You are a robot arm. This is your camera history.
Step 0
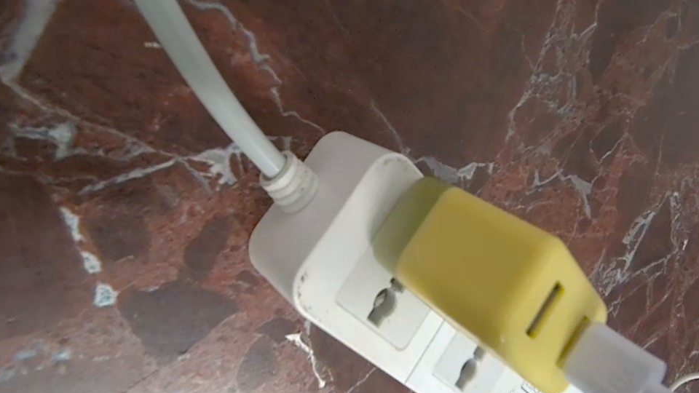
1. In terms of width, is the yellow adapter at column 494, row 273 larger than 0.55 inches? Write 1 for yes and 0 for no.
1
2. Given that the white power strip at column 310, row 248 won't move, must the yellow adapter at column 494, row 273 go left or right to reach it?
Left
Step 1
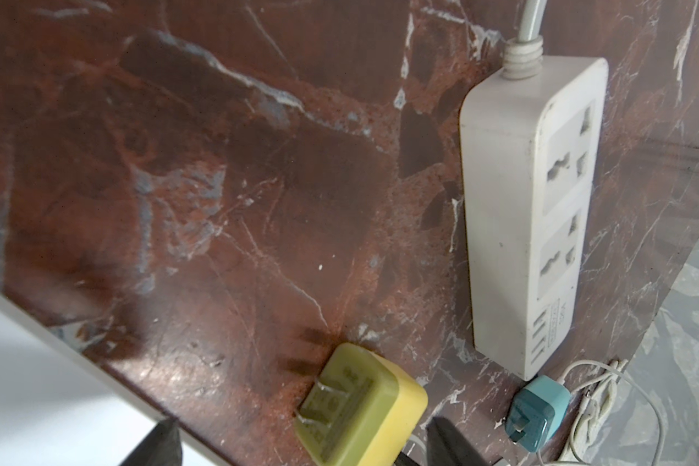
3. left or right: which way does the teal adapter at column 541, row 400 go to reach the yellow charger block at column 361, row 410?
Left
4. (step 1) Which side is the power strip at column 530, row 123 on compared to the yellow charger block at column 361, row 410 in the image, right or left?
Right
